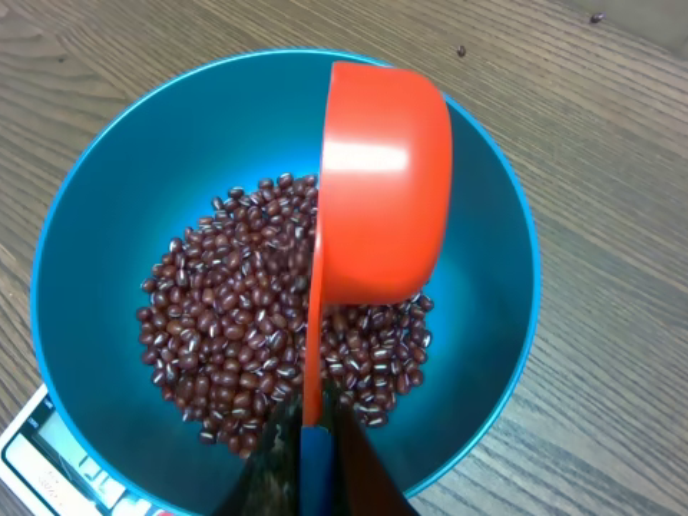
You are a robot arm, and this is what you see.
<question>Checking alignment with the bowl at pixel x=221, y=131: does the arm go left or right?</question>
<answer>left</answer>
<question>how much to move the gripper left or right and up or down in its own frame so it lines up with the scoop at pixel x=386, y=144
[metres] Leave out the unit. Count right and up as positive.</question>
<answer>0.012, 0.052</answer>
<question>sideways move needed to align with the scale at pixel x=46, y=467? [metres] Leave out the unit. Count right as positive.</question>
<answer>-0.129</answer>
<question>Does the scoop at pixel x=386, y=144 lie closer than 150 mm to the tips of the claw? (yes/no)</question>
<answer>Yes.</answer>
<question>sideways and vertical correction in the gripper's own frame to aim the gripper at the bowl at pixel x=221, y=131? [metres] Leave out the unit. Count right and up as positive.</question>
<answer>-0.047, 0.036</answer>
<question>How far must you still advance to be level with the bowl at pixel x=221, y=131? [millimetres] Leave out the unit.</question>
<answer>135</answer>
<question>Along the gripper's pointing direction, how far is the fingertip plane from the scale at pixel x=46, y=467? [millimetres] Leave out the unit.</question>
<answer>79</answer>
